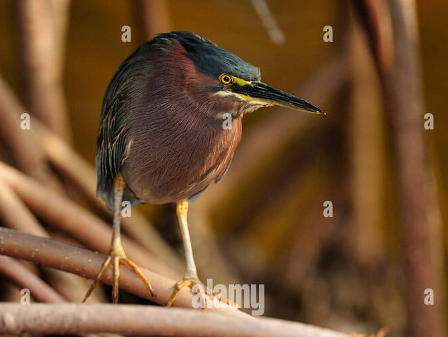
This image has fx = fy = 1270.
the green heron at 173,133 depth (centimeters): 86.5
